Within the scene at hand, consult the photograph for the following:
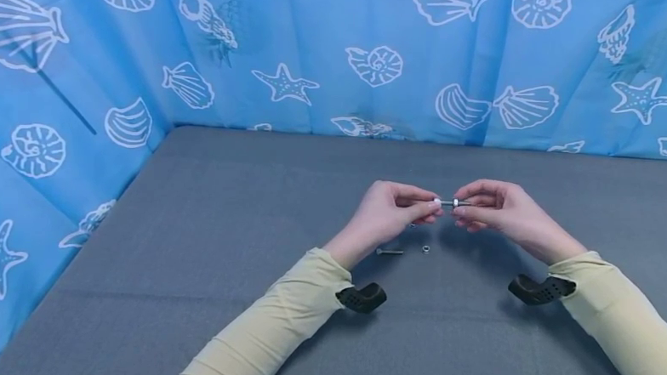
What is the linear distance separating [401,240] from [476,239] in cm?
10.8

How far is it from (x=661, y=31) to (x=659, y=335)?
41.7 cm

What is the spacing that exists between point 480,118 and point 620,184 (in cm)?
25.9

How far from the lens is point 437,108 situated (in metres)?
0.63

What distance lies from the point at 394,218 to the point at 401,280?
0.12 metres

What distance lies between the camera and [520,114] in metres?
0.59

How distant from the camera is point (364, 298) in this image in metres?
0.44

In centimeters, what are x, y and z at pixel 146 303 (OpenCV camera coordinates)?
(-22.8, 15.9, 54.9)

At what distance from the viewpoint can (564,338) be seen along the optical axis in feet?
1.47

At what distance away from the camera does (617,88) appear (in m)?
0.54

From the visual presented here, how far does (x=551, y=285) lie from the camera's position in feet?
1.35

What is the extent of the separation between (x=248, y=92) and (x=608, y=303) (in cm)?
60.3

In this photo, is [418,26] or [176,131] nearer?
[418,26]

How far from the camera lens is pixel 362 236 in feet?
1.46

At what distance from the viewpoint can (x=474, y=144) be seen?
681mm

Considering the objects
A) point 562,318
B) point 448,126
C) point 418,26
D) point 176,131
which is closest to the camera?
point 562,318

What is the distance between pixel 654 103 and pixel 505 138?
0.22 meters

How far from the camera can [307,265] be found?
1.438ft

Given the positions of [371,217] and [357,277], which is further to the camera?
[357,277]

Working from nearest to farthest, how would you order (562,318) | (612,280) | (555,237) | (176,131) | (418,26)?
1. (612,280)
2. (555,237)
3. (562,318)
4. (418,26)
5. (176,131)

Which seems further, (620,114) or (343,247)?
(620,114)

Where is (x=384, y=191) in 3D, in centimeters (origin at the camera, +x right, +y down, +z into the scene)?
(6.2, 0.6, 47.6)

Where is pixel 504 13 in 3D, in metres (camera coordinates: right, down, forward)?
(0.210, -0.239, 0.463)
